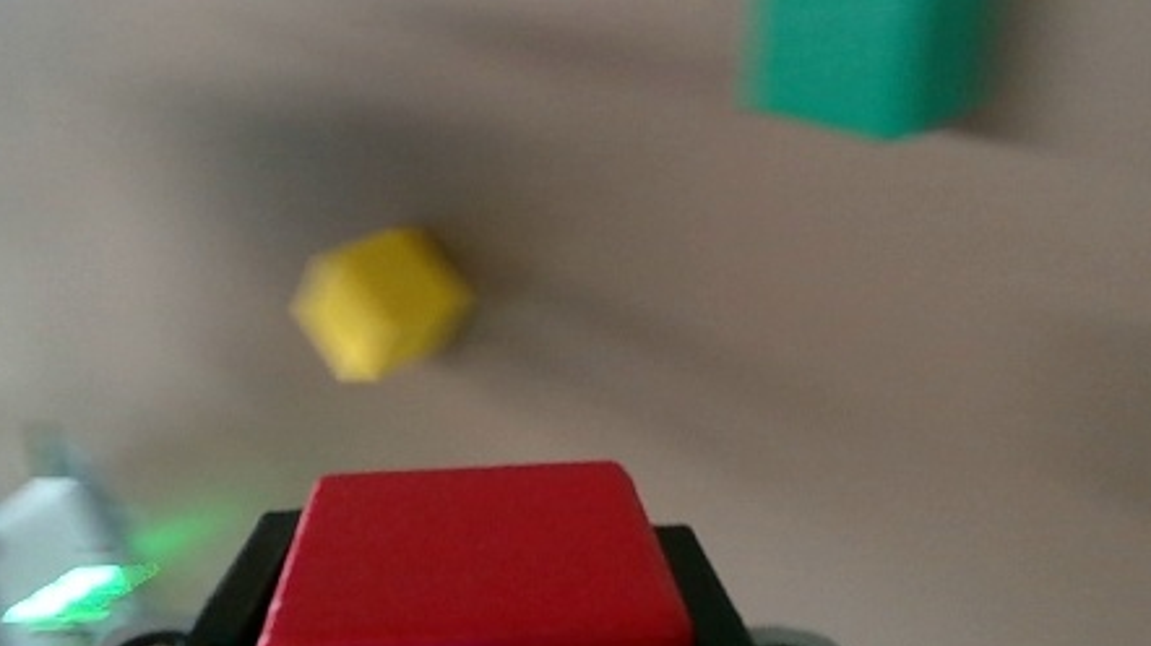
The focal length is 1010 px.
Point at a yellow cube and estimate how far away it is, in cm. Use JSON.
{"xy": [378, 303], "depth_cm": 47.2}
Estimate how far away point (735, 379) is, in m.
0.390
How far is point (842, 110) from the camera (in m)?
0.272
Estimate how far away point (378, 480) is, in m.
0.157
